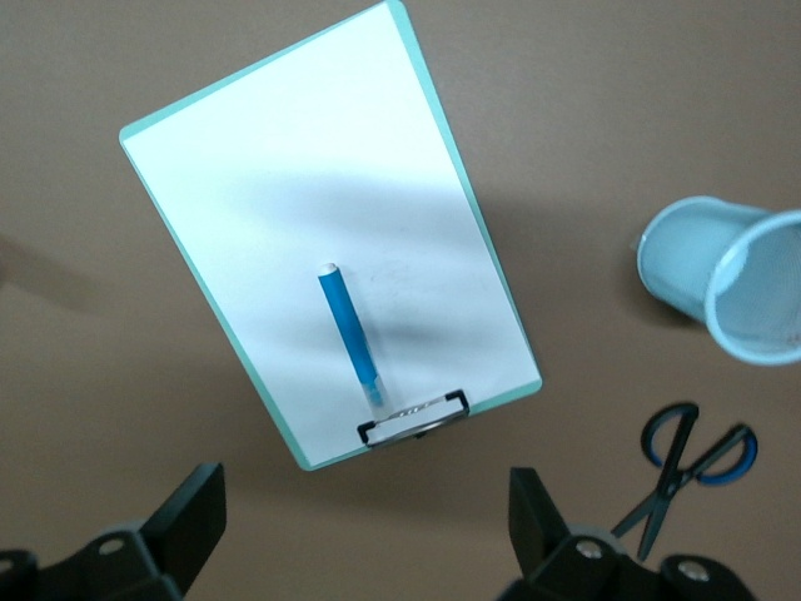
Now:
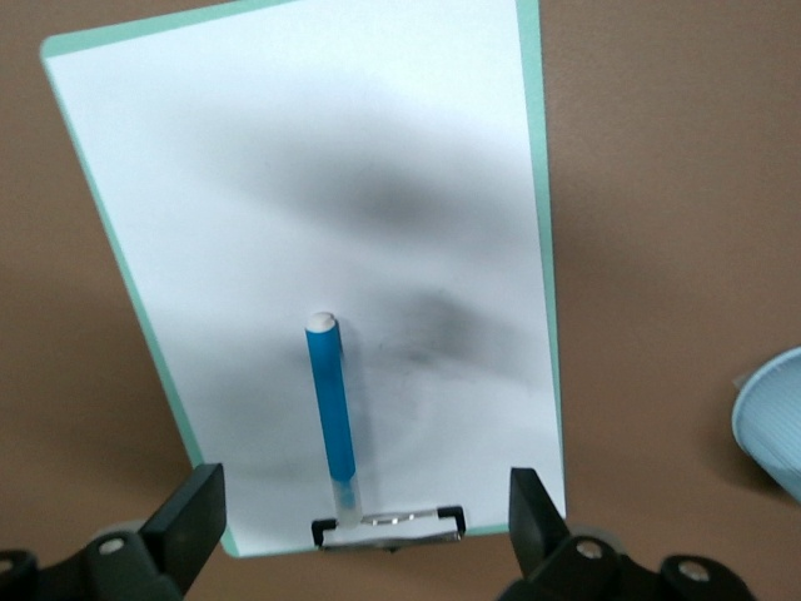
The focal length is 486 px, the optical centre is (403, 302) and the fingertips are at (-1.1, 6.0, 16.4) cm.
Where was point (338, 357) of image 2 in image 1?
[344, 291]
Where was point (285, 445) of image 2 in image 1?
[324, 368]
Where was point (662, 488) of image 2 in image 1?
[606, 342]
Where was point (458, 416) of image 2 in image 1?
[440, 318]
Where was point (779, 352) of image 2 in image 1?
[654, 215]
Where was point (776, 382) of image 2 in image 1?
[659, 237]
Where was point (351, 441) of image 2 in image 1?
[368, 352]
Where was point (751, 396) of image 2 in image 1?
[645, 253]
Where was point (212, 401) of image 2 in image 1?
[268, 346]
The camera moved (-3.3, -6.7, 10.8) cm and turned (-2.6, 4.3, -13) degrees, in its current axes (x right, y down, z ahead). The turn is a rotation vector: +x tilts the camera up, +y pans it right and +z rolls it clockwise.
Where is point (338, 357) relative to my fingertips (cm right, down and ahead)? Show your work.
Match in image 1: (344, 291)
Lens distortion: small
Corrected for the turn = (344, 291) rotated by (2.6, -4.3, 13) degrees = (313, 251)
Parallax in y = 251 − 357 = -106 px
Pixels from centre = 251 − 302 = -51 px
Depth = (focal length × move down − pixels from centre × move ahead) / parallax = (486 × (-6.7) − (-51) × 10.8) / (-106) = (-3256.2 − (-550.8)) / (-106) = -2705.4 / (-106) = 25.5 cm
Right of the camera = (x − centre x) × depth / focal length = (338 − 403) × 25.5 / 486 = -3.4 cm
Down from the camera = (y − centre y) × depth / focal length = (357 − 302) × 25.5 / 486 = 2.9 cm
Offset = (right, down, depth) − fingertips = (-3.4, 2.9, 25.5) − (-1.1, 6.0, 16.4) = (-2.3, -3.1, 9.1) cm
Between the fingers? no
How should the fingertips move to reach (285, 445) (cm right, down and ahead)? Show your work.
Match in image 1: (324, 368)
Lens distortion: small
Corrected for the turn = (324, 368) rotated by (2.6, -4.3, 13) degrees = (276, 323)
Parallax in y = 323 − 445 = -122 px
Pixels from centre = 323 − 302 = 21 px
Depth = (focal length × move down − pixels from centre × move ahead) / parallax = (486 × (-6.7) − 21 × 10.8) / (-122) = (-3256.2 − 226.8) / (-122) = -3483 / (-122) = 28.5 cm
Right of the camera = (x − centre x) × depth / focal length = (285 − 403) × 28.5 / 486 = -6.9 cm
Down from the camera = (y − centre y) × depth / focal length = (445 − 302) × 28.5 / 486 = 8.4 cm
Offset = (right, down, depth) − fingertips = (-6.9, 8.4, 28.5) − (-1.1, 6.0, 16.4) = (-5.8, 2.4, 12.1) cm
Between the fingers? no
